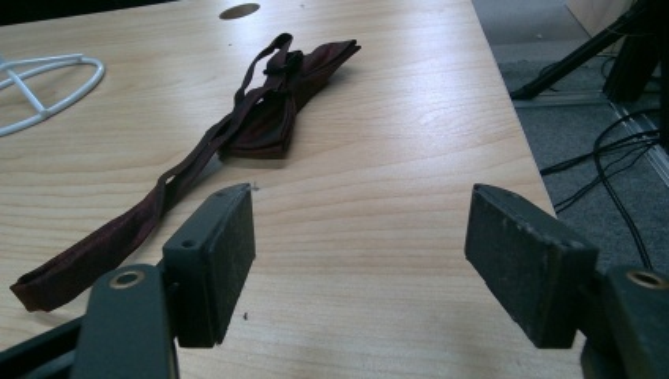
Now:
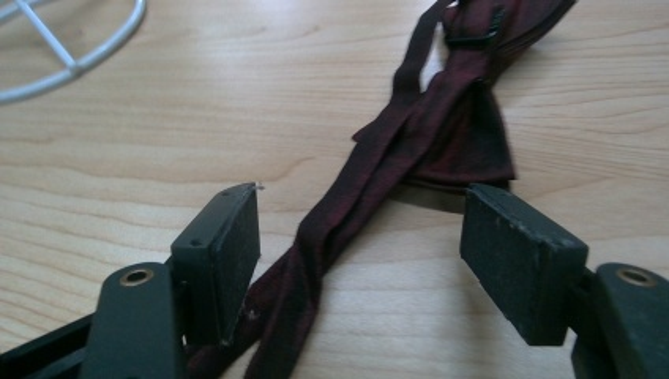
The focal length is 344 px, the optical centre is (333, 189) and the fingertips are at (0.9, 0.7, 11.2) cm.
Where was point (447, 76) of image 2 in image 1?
[257, 90]
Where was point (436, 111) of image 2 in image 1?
[244, 108]
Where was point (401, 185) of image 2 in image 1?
[226, 153]
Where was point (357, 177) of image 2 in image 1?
[199, 152]
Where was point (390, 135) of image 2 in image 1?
[222, 125]
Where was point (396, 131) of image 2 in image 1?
[225, 122]
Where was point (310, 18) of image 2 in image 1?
[210, 72]
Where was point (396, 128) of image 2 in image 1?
[226, 121]
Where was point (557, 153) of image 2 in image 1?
[332, 132]
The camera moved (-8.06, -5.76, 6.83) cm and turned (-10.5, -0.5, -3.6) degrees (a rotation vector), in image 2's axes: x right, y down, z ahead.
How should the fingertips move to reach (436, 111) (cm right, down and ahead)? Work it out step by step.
Match in image 1: (244, 108)
Lens distortion: small
Without the rotation = (244, 108) rotated by (10.5, 0.5, 3.6) degrees = (249, 32)
Shift in x = 249 - 436 = -187 px
Pixels from centre = 249 - 333 = -84 px
Depth = (focal length × move right - pixels from centre × move ahead) / shift = (344 × (-8.06) - (-84) × 6.83) / (-187) = (-2772.64 - (-573.72)) / (-187) = -2198.92 / (-187) = 11.8 cm
Right of the camera = (x - centre x) × depth / focal length = (436 - 333) × 11.8 / 344 = 3.5 cm
Down from the camera = (y - centre y) × depth / focal length = (111 - 189) × 11.8 / 344 = -2.7 cm
Offset = (right, down, depth) - fingertips = (3.5, -2.7, 11.8) - (0.9, 0.7, 11.2) = (2.6, -3.4, 0.6) cm
Between the fingers? no
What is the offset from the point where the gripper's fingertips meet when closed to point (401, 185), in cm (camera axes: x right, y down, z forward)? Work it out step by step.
Match in image 1: (226, 153)
Lens distortion: small
Without the rotation = (226, 153) rotated by (10.5, 0.5, 3.6) degrees = (230, 81)
Shift in x = 230 - 401 = -171 px
Pixels from centre = 230 - 333 = -103 px
Depth = (focal length × move right - pixels from centre × move ahead) / shift = (344 × (-8.06) - (-103) × 6.83) / (-171) = (-2772.64 - (-703.49)) / (-171) = -2069.15 / (-171) = 12.1 cm
Right of the camera = (x - centre x) × depth / focal length = (401 - 333) × 12.1 / 344 = 2.4 cm
Down from the camera = (y - centre y) × depth / focal length = (185 - 189) × 12.1 / 344 = -0.1 cm
Offset = (right, down, depth) - fingertips = (2.4, -0.1, 12.1) - (0.9, 0.7, 11.2) = (1.5, -0.8, 0.9) cm
Between the fingers? maybe
